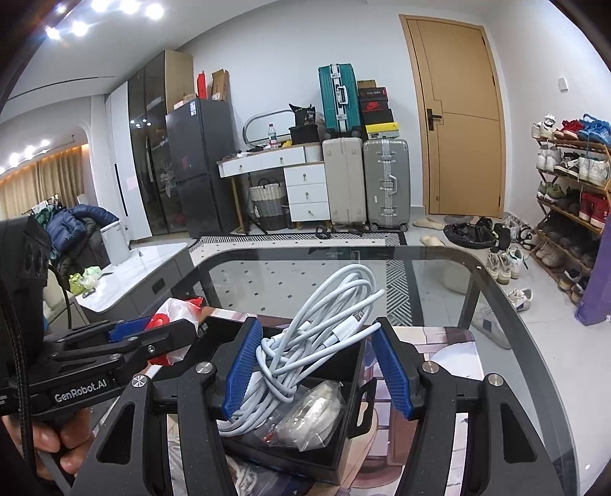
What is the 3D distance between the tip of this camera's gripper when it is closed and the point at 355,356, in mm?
83

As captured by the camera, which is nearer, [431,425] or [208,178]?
[431,425]

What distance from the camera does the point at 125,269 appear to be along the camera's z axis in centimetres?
86.7

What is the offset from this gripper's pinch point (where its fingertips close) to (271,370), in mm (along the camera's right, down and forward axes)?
(-23, 14, -28)

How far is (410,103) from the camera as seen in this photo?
5.442 ft

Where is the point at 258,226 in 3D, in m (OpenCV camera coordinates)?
(-0.579, -0.373, 2.267)

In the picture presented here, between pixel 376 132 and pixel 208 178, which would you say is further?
pixel 208 178

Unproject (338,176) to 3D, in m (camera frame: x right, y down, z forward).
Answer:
(0.170, -0.684, 1.725)

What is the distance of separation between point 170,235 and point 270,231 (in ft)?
4.688

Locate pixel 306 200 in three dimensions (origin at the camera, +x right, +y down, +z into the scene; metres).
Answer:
(-0.084, -0.532, 1.898)

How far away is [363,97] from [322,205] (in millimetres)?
999

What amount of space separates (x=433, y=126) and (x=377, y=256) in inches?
77.34

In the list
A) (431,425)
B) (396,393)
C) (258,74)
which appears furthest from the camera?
(258,74)

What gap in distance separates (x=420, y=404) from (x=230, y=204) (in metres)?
2.417

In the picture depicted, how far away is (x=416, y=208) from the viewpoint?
83.35 inches

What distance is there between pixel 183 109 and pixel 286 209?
1.492m

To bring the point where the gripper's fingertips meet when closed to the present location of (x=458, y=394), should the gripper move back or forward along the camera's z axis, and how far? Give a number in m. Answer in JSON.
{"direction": "back", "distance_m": 0.068}

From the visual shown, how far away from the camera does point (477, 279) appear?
38.1cm

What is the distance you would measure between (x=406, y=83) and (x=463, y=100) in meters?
0.583

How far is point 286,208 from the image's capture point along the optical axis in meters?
2.063

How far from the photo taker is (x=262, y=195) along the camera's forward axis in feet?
6.604

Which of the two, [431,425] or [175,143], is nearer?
[431,425]

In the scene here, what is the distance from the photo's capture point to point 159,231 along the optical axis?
8.286 ft

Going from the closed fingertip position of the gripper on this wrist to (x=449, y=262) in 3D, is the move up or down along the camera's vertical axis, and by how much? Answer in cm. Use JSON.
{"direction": "up", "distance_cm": 4.0}

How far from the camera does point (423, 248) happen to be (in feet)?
1.708

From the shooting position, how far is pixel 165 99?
1.644m

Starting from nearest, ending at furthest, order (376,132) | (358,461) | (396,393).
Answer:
1. (396,393)
2. (358,461)
3. (376,132)
